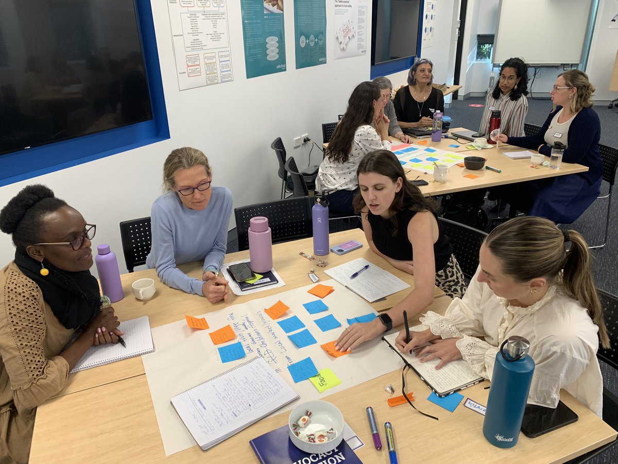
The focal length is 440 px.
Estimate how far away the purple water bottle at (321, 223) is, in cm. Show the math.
Opposite edges: (319, 197), (321, 256)
True size across the line of sight ≈ 28.2 cm
Size in the image = √((321 − 319)² + (256 − 197)²) = 59 px
Depth = focal length × true size ÷ size in the image = 440 × 28.2 ÷ 59 = 210.3 cm
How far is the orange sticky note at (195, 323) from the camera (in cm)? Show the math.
Opposite edges: (186, 321), (208, 325)
True size across the line of sight ≈ 8.6 cm
Size in the image = √((208 − 186)² + (325 − 321)²) = 22 px
Depth = focal length × true size ÷ size in the image = 440 × 8.6 ÷ 22 = 172.0 cm
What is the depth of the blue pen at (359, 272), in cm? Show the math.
Opposite edges: (350, 278), (369, 265)
True size across the line of sight ≈ 10.5 cm
Size in the image = √((369 − 350)² + (278 − 265)²) = 23 px
Depth = focal length × true size ÷ size in the image = 440 × 10.5 ÷ 23 = 200.9 cm
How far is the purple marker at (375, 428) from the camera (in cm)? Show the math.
Opposite edges: (369, 406), (379, 450)
True size across the line of sight ≈ 12.1 cm
Size in the image = √((379 − 369)² + (450 − 406)²) = 45 px
Depth = focal length × true size ÷ size in the image = 440 × 12.1 ÷ 45 = 118.3 cm
